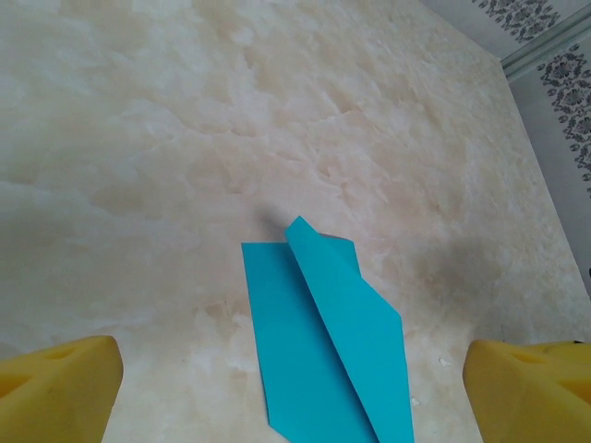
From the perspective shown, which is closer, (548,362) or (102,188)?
(548,362)

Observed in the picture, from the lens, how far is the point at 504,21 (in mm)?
640

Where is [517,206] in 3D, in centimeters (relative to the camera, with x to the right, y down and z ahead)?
(32.5, -2.6, 51.2)

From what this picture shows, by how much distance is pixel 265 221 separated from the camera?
23.8 centimetres

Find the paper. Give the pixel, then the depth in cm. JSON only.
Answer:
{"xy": [323, 351], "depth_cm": 23.0}

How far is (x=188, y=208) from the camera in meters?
0.208

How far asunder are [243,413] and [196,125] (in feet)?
0.559

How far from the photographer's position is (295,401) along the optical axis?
0.681 ft

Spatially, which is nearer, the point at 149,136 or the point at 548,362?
the point at 548,362

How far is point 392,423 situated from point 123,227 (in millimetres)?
197

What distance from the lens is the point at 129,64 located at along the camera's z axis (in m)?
0.214

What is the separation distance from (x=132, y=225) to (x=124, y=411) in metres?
0.086

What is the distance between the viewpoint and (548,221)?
0.573 metres

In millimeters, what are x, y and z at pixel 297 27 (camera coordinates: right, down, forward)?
(8, -180, 329)

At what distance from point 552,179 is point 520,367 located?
2.503 ft

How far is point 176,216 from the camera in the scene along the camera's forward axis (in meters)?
0.202

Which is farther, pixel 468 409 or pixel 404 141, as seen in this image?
pixel 404 141

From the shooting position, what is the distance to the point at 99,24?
21.1cm
